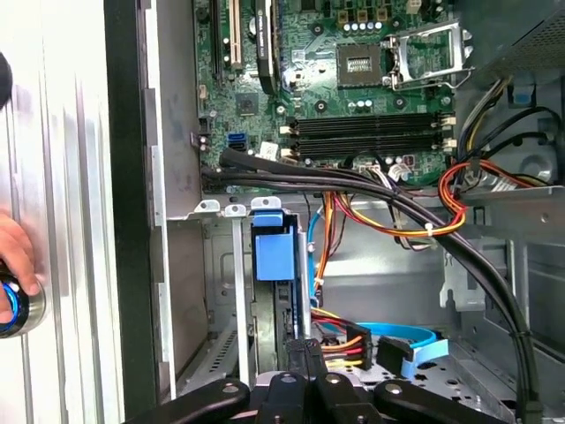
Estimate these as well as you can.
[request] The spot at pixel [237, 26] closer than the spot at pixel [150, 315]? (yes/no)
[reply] No.
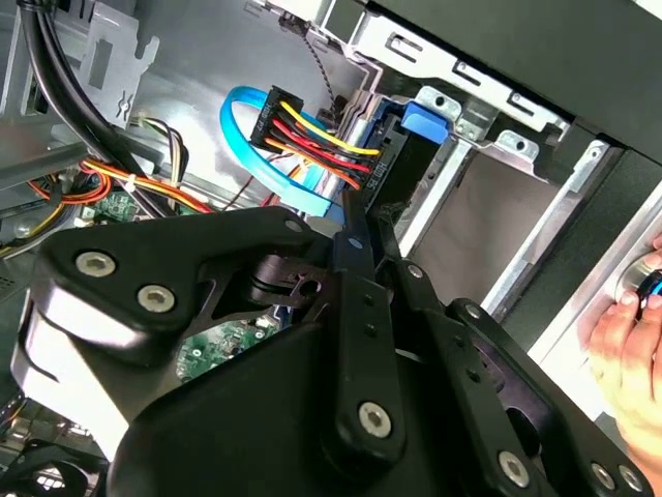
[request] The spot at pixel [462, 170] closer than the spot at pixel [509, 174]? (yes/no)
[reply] No.
